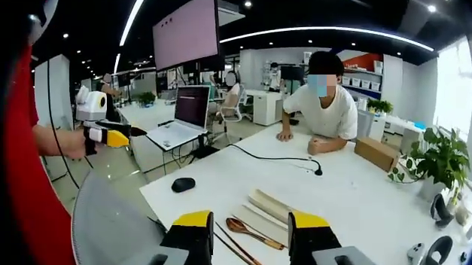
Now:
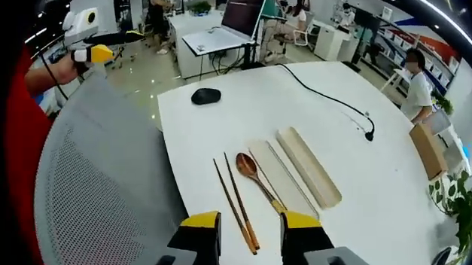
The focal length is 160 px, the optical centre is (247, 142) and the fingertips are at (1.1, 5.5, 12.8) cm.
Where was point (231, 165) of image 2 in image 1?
[224, 228]
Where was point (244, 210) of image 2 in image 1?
[247, 253]
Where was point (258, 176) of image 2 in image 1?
[247, 229]
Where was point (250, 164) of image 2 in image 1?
[238, 223]
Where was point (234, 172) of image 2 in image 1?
[228, 232]
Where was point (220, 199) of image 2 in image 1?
[224, 252]
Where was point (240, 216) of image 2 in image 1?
[245, 257]
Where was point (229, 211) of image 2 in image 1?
[236, 258]
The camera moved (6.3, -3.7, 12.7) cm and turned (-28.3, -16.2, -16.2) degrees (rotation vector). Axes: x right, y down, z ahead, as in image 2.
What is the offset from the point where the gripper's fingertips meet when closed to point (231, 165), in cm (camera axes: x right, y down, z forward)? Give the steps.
Same point in image 1: (224, 228)
Lens distortion: too large to triangulate
Depth ~ 36.9 cm
Right of the camera = (x - centre x) * depth / focal length = (231 - 247) * 36.9 / 160 = -3.7 cm
Down from the camera = (y - centre y) * depth / focal length = (165 - 142) * 36.9 / 160 = 5.3 cm
Offset = (right, down, depth) - fingertips = (-3.7, 5.3, 36.9) - (1.1, 5.5, 12.8) = (-4.8, -0.2, 24.1) cm
Would the fingertips close on that exact spot? no
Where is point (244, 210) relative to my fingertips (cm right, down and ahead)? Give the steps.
Same point in image 1: (247, 253)
Lens distortion: too large to triangulate
Depth ~ 30.3 cm
Right of the camera ~ -0.6 cm
Down from the camera ~ 13.9 cm
Offset = (right, down, depth) - fingertips = (-0.6, 13.9, 30.3) - (1.1, 5.5, 12.8) = (-1.7, 8.4, 17.5) cm
Would the fingertips close on that exact spot? no
